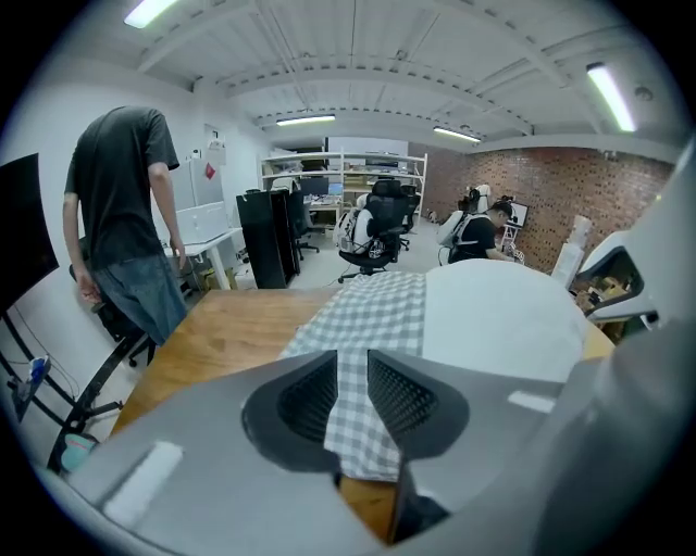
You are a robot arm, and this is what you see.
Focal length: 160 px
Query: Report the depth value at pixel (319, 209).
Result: around 2676 mm
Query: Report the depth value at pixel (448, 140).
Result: around 3380 mm
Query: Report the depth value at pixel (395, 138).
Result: around 3527 mm
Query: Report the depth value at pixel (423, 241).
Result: around 3288 mm
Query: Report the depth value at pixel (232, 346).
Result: around 289 mm
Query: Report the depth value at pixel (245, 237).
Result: around 1380 mm
